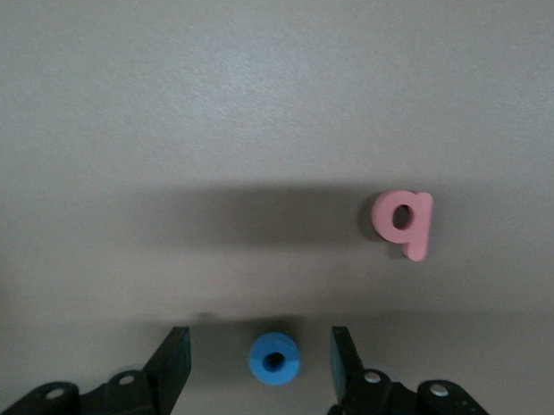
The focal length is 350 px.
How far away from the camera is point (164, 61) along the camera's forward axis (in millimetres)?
153

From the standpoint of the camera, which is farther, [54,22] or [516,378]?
[516,378]

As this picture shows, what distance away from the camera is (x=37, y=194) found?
0.163 meters

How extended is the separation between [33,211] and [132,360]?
0.087 m

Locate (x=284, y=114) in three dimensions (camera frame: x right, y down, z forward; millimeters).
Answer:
(3, -42, 156)

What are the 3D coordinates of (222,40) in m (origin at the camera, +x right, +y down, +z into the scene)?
(-0.024, -0.073, 0.152)

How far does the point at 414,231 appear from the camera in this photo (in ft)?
0.515

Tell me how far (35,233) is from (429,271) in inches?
7.52

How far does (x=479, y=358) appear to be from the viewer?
17.4cm

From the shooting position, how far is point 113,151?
0.159 metres

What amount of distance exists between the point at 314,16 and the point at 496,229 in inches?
5.12

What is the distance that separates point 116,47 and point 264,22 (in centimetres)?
6.6

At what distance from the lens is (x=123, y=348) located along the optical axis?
0.174 metres

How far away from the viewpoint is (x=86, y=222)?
0.540 feet

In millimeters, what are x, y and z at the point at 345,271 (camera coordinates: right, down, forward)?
(33, 31, 167)

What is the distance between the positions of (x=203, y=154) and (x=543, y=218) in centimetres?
16.4

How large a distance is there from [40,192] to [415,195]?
174 millimetres

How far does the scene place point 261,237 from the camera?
6.50 inches

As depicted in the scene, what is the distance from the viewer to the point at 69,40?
0.499 feet

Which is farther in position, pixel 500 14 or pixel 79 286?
pixel 79 286
